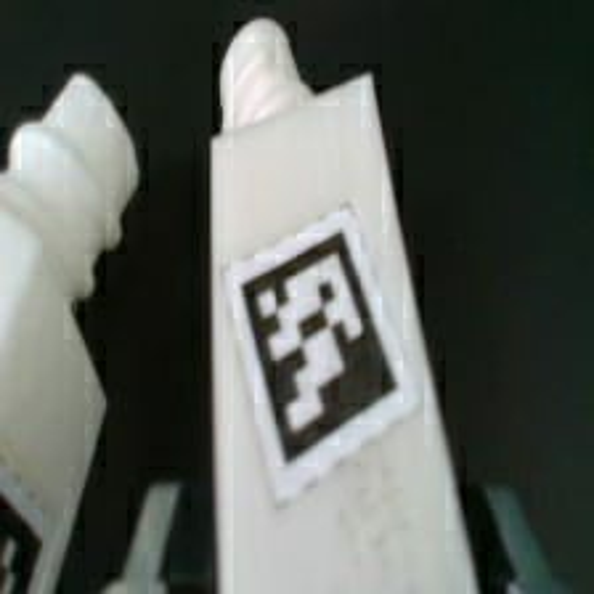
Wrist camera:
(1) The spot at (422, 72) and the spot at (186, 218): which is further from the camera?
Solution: the spot at (422, 72)
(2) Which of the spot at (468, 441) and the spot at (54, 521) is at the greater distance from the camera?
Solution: the spot at (468, 441)
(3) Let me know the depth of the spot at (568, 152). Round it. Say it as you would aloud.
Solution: fourteen centimetres
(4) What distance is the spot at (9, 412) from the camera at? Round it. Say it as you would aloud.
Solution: seven centimetres
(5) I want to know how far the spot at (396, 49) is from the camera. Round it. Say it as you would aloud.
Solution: fifteen centimetres
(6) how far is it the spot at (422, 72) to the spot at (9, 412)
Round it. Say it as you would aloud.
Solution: thirteen centimetres
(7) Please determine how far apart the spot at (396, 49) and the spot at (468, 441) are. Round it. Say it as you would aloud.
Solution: eight centimetres
